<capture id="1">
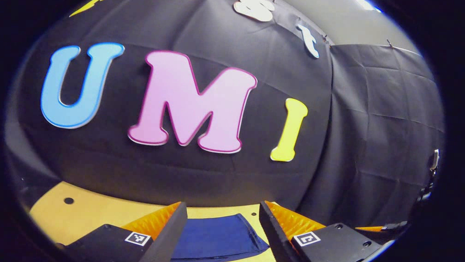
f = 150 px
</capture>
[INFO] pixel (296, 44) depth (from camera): 47.7 cm
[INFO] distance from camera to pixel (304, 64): 50.2 cm
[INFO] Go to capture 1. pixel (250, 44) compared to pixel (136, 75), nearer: pixel (136, 75)
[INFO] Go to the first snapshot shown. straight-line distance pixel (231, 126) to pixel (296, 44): 49.2 cm
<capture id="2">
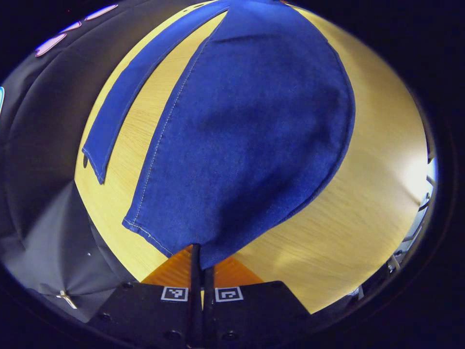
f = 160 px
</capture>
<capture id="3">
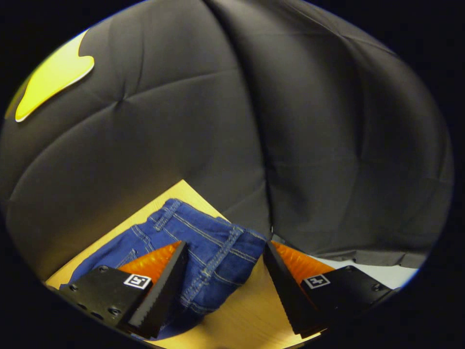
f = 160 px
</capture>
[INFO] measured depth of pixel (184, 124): 23.5 cm
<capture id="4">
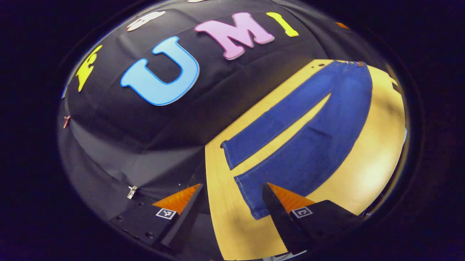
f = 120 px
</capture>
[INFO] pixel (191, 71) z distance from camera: 46.3 cm
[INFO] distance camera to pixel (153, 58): 36.2 cm
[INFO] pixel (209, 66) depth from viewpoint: 48.7 cm
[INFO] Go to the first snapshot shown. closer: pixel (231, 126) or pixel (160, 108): pixel (160, 108)
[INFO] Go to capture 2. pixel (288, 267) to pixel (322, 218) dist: 5.0 cm
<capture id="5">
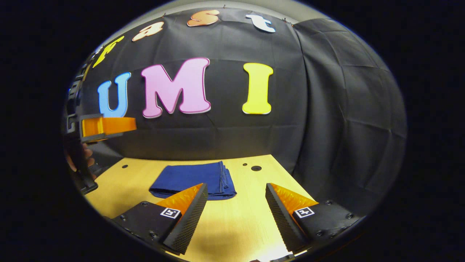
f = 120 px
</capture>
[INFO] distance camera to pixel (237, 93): 51.4 cm
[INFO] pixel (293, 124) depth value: 62.5 cm
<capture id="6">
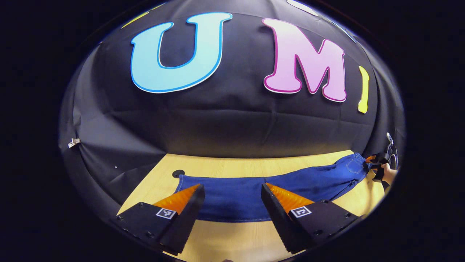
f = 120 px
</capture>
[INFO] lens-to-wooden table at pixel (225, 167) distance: 46.1 cm
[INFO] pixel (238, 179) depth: 39.2 cm
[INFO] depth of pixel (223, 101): 30.9 cm
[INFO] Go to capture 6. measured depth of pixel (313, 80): 24.7 cm
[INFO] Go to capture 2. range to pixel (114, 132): 20.0 cm
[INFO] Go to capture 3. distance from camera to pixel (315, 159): 36.7 cm
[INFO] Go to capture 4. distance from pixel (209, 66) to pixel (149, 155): 61.6 cm
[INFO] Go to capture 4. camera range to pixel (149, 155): 51.9 cm
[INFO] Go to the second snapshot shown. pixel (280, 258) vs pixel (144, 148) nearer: pixel (280, 258)
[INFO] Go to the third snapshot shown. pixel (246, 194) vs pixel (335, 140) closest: pixel (335, 140)
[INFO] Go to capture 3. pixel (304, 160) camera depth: 38.5 cm
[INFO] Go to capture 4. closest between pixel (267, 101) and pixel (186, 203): pixel (186, 203)
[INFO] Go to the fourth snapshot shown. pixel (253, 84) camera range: 61.3 cm
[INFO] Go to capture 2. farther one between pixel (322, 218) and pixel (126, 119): pixel (126, 119)
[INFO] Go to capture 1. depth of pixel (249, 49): 40.1 cm
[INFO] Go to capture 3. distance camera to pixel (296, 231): 50.2 cm
